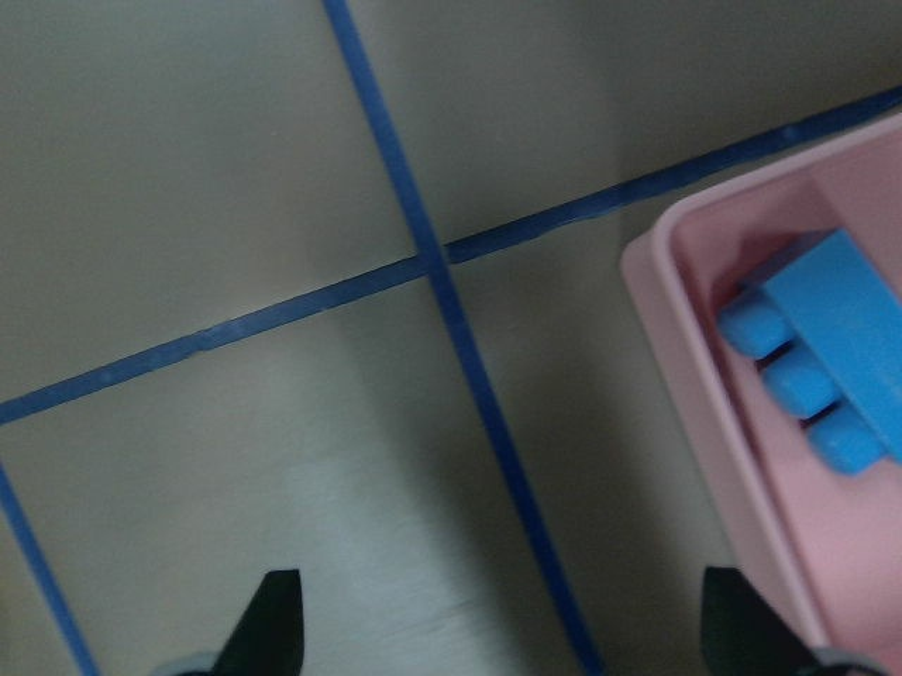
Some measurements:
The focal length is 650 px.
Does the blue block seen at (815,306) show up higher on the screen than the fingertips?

Yes.

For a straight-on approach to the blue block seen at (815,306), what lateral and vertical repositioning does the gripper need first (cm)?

Right: 12.8 cm and up: 6.0 cm.

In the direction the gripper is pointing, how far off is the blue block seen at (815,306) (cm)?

10.5 cm.

